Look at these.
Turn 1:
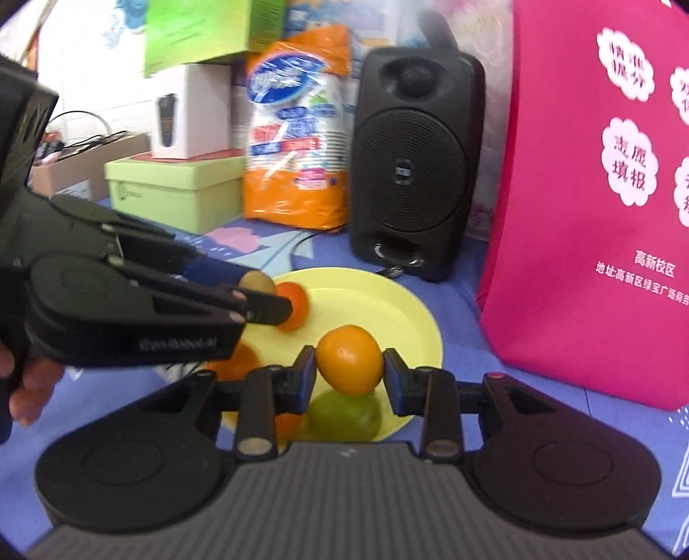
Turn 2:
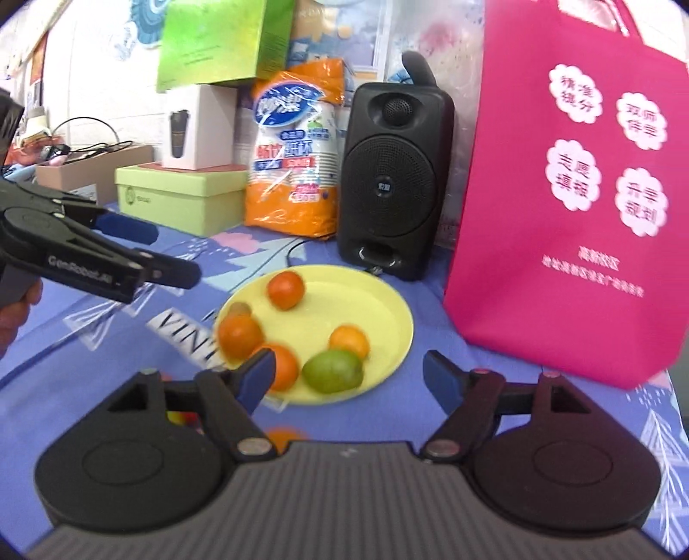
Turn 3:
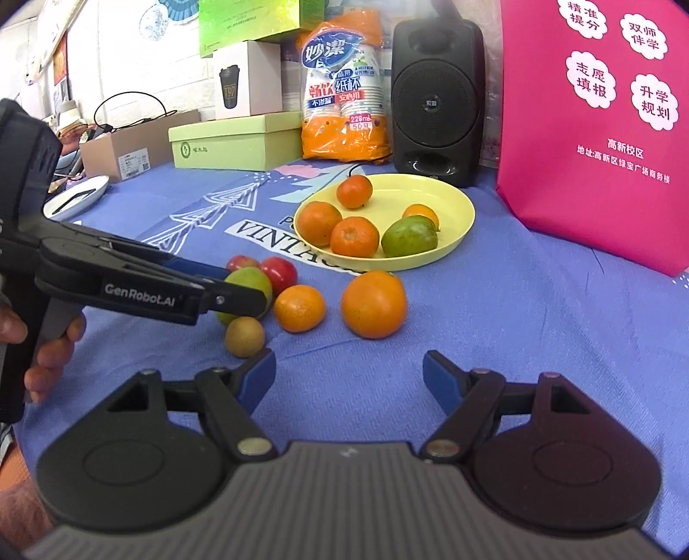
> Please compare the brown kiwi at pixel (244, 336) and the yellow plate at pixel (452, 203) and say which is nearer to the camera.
the brown kiwi
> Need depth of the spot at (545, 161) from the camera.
267 millimeters
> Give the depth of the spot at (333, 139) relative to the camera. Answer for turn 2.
441 millimeters
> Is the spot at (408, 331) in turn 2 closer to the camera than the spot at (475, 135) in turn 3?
yep
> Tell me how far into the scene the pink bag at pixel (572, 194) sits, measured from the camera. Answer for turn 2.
247 millimeters
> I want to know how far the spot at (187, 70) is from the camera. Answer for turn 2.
428 millimeters
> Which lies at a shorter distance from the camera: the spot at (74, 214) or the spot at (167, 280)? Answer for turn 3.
the spot at (167, 280)
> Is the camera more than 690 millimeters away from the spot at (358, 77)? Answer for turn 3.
nope
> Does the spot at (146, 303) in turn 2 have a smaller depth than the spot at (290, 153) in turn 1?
yep
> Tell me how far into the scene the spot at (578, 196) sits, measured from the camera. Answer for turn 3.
263 millimeters
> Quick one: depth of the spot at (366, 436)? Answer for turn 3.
146 millimeters
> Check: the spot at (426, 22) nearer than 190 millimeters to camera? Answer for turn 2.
nope
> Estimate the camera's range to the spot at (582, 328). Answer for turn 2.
249 millimeters
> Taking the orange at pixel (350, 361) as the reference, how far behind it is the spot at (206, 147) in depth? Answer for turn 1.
318 millimeters
